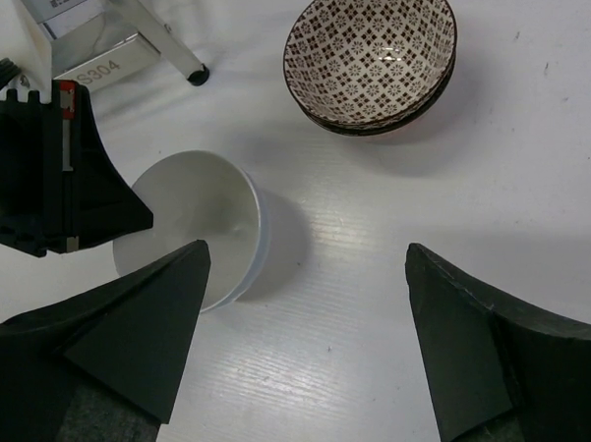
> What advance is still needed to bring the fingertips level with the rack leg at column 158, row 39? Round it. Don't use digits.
nine inches
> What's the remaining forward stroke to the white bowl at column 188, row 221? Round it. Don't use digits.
five inches
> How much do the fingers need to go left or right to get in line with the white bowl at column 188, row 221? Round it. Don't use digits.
four inches to the left
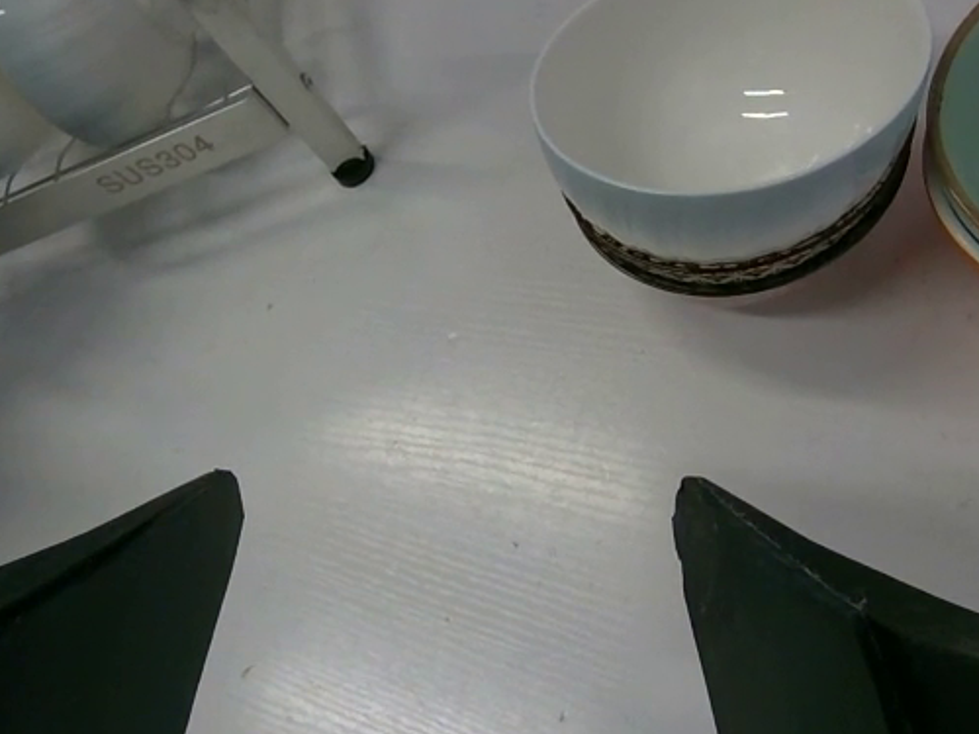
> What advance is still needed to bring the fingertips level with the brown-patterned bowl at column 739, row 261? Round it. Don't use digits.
four inches
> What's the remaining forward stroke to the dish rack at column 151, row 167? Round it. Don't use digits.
ten inches
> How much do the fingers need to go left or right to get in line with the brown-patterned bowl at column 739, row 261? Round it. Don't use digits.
three inches to the right
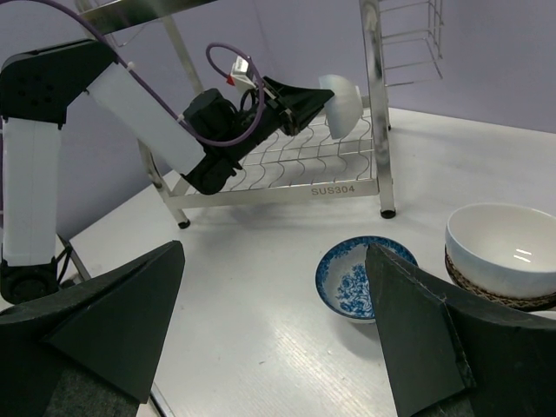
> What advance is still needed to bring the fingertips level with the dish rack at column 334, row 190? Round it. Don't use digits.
ten inches
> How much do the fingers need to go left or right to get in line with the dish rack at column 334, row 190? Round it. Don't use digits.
three inches to the right
